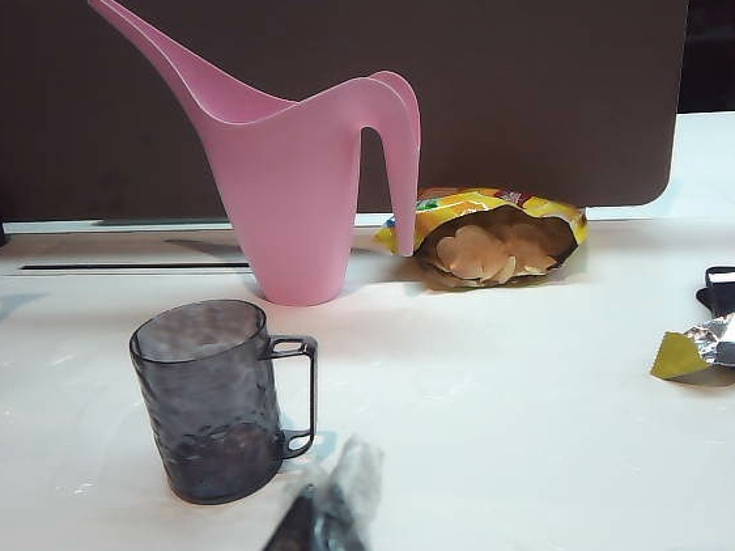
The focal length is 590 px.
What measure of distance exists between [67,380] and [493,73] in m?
0.528

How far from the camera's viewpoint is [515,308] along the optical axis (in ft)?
1.803

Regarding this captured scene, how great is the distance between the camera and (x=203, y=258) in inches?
29.47

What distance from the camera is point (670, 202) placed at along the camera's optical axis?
0.790m

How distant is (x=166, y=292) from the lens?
65.7 cm

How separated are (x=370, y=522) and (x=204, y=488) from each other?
0.100 metres

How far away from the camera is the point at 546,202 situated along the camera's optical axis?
2.112 ft

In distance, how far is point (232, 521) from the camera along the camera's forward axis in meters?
0.342

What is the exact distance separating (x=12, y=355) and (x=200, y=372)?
33.2 centimetres

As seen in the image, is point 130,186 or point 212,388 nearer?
point 212,388

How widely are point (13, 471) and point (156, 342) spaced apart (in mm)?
145

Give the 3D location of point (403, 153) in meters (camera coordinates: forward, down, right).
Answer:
(0.509, -0.105, 0.031)

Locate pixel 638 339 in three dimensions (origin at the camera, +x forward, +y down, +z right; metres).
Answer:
(0.481, 0.052, 0.220)

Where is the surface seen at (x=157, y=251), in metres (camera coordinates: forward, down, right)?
(0.785, -0.031, -0.275)

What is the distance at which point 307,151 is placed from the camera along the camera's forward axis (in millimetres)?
506

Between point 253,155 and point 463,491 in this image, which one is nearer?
point 463,491

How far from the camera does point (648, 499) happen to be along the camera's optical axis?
0.328 m

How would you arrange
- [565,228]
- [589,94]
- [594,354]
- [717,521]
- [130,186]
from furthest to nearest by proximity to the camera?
1. [130,186]
2. [589,94]
3. [565,228]
4. [594,354]
5. [717,521]

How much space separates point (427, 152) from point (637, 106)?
0.239m

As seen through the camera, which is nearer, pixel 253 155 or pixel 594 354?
pixel 594 354

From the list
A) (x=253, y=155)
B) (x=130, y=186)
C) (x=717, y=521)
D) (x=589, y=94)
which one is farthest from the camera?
(x=130, y=186)

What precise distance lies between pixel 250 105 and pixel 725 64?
3.461 m

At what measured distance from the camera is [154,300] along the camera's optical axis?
2.101 ft
